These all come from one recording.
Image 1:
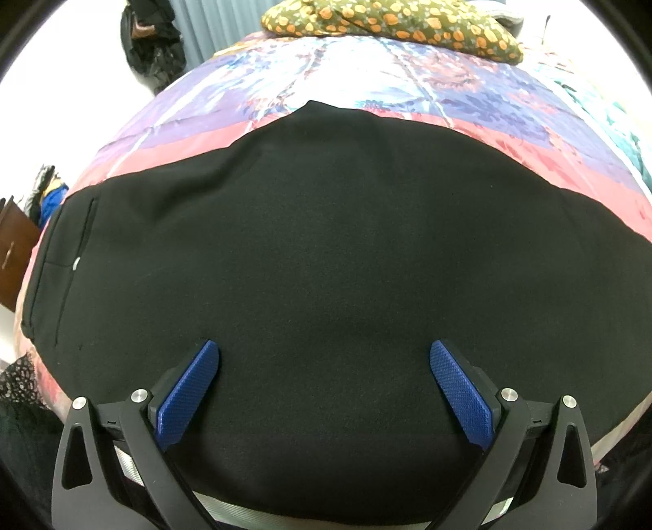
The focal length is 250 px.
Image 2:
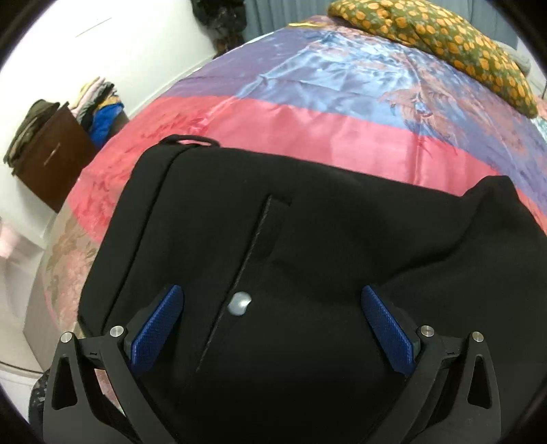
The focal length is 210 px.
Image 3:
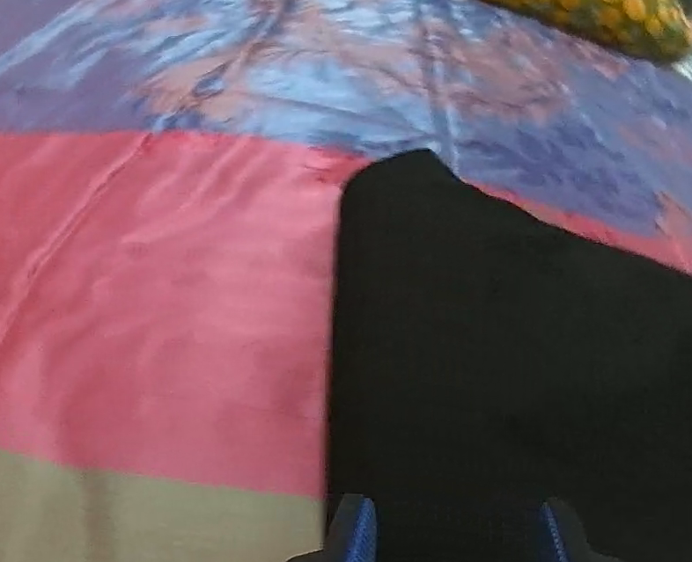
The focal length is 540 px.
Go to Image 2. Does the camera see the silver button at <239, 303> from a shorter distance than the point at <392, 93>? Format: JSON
{"answer": true}
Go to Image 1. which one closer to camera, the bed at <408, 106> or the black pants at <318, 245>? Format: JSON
{"answer": "black pants"}
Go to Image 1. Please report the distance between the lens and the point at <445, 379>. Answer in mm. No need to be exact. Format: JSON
{"answer_mm": 84}
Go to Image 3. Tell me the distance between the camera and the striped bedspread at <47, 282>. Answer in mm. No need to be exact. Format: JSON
{"answer_mm": 239}
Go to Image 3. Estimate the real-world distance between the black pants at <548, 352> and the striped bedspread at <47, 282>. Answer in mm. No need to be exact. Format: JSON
{"answer_mm": 231}
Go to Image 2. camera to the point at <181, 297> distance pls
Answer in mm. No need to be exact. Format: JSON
{"answer_mm": 99}
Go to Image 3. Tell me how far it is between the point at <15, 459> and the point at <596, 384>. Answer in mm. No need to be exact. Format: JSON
{"answer_mm": 225}
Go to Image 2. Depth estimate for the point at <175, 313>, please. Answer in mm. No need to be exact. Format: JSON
{"answer_mm": 92}
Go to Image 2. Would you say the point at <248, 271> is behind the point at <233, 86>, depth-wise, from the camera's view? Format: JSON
{"answer": false}
